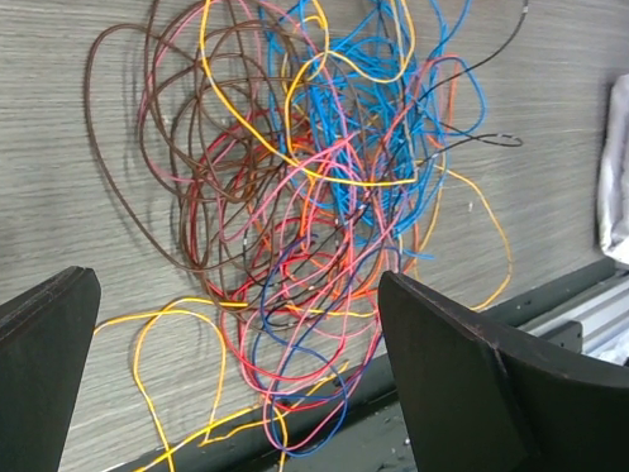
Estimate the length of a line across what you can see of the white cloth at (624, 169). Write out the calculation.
Physical size: about 21.1 cm
Edge pixels: (624, 76), (624, 263)
Size in the image = 263 - 76 = 187 px
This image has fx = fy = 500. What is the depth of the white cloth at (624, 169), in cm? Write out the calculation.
Depth = focal length * physical size / size in the image = 500 * 21.1 / 187 = 56.4 cm
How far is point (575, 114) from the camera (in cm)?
52.0
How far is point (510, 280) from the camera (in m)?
0.466
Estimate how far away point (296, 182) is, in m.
0.302
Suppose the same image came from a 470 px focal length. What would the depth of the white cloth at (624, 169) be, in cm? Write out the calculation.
Depth = focal length * physical size / size in the image = 470 * 21.1 / 187 = 53.0 cm
